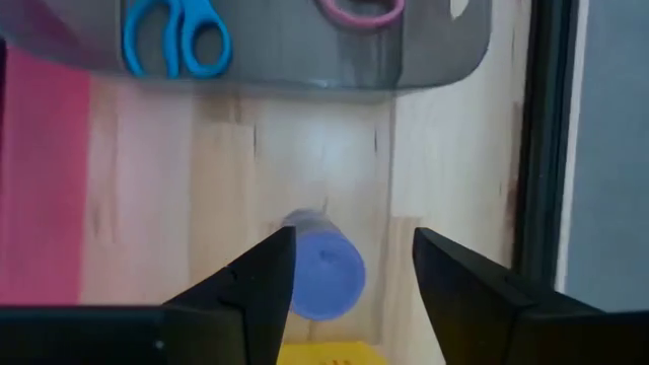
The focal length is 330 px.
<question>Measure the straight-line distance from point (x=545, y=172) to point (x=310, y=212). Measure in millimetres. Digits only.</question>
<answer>164</answer>
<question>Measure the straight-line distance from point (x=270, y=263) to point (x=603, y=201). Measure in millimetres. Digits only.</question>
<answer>290</answer>
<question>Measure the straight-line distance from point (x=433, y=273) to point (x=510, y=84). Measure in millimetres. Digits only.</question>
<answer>203</answer>
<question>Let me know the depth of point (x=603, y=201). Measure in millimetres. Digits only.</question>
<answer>254</answer>
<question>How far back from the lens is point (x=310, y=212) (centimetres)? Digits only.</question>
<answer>21.9</answer>
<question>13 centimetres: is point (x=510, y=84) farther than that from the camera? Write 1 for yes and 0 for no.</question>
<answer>1</answer>
